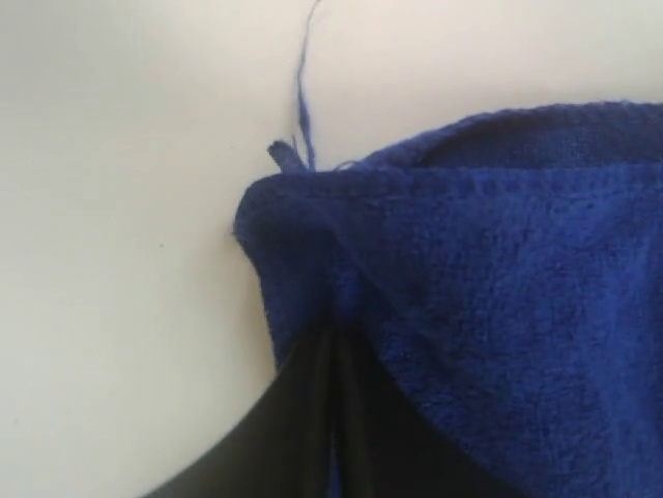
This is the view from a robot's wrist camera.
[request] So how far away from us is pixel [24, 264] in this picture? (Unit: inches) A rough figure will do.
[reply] 6 in.
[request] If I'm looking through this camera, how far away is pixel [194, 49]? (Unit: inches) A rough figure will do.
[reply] 6 in.
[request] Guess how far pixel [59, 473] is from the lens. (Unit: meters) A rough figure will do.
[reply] 0.15 m.
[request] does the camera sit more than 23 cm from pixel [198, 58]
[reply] No.
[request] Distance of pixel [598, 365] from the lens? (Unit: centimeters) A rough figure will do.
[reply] 13 cm.
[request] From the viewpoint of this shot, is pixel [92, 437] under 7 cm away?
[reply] No.
